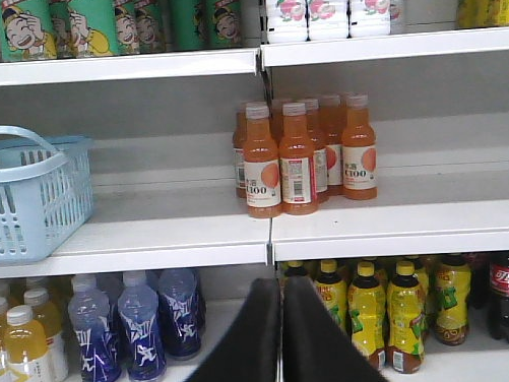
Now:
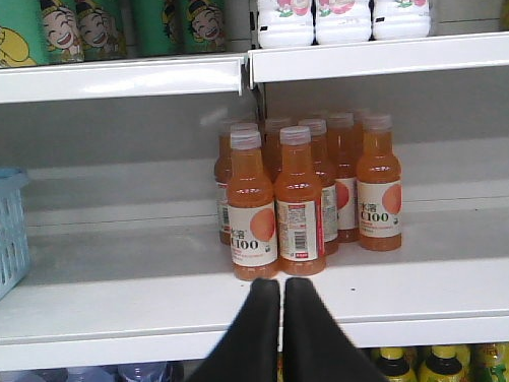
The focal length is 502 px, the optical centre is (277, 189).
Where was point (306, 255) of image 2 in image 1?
[302, 199]
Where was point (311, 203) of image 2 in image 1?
[306, 159]
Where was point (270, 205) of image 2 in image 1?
[276, 161]
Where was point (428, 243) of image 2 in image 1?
[397, 195]
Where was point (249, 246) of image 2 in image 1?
[260, 191]
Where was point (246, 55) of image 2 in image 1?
[259, 48]
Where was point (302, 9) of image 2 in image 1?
[298, 16]
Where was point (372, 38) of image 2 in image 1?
[349, 36]
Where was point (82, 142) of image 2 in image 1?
[128, 119]
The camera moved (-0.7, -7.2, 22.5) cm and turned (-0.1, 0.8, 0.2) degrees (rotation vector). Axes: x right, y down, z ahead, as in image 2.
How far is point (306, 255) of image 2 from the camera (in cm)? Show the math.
Same point in image 1: (302, 199)
Lens distortion: small
Corrected for the turn = (302, 199) rotated by (0.1, -0.8, -0.2) degrees = (295, 198)
Disparity in y = 198 − 255 = -57 px
Pixels from centre = 198 − 189 = 9 px
Depth = (focal length × move down − pixels from centre × move ahead) ÷ disparity = (502 × (-7.2) − 9 × 22.5) ÷ (-57) = (-3614.4 − 202.5) ÷ (-57) = -3816.9 ÷ (-57) = 67.0 cm
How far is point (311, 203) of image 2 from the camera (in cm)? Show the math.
Same point in image 1: (306, 159)
Lens distortion: small
Corrected for the turn = (306, 159) rotated by (0.1, -0.8, -0.2) degrees = (299, 158)
Disparity in y = 158 − 203 = -45 px
Pixels from centre = 158 − 189 = -31 px
Depth = (focal length × move down − pixels from centre × move ahead) ÷ disparity = (502 × (-7.2) − (-31) × 22.5) ÷ (-45) = (-3614.4 − (-697.5)) ÷ (-45) = -2916.9 ÷ (-45) = 64.8 cm
